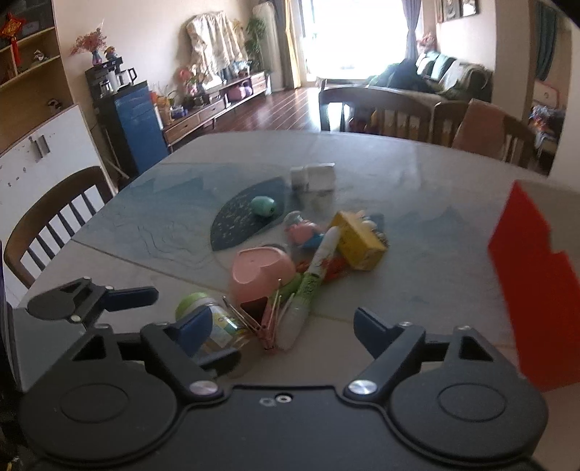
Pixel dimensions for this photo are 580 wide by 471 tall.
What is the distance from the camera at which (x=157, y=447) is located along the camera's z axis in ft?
0.12

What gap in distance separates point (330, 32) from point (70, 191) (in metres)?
4.66

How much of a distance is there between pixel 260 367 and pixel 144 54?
3140mm

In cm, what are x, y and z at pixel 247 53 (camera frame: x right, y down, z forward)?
(-60.8, -311.1, 348.2)

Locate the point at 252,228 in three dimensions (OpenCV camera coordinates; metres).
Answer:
(-0.045, -0.026, 0.369)

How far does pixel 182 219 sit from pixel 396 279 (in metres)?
0.32

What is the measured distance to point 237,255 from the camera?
280 millimetres

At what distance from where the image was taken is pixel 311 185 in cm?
40.0

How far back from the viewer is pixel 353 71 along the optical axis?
9.933 ft

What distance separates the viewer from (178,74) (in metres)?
2.56

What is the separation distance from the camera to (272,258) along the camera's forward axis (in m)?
0.27

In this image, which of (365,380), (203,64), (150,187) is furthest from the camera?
(203,64)

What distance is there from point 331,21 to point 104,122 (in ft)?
12.69

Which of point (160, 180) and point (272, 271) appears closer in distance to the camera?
point (272, 271)

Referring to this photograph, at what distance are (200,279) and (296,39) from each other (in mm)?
4978

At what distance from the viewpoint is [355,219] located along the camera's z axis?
31.4 centimetres

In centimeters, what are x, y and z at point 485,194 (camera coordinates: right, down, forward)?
(34.6, -9.3, 37.0)

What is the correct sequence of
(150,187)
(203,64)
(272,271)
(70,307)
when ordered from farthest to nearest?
(203,64) → (150,187) → (272,271) → (70,307)

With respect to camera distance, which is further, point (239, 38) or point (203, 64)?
point (239, 38)

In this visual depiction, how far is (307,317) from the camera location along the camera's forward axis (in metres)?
0.26

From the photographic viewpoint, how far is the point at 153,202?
1.524 ft

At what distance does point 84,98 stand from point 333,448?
8.852 ft

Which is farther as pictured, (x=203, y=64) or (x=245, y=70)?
(x=245, y=70)
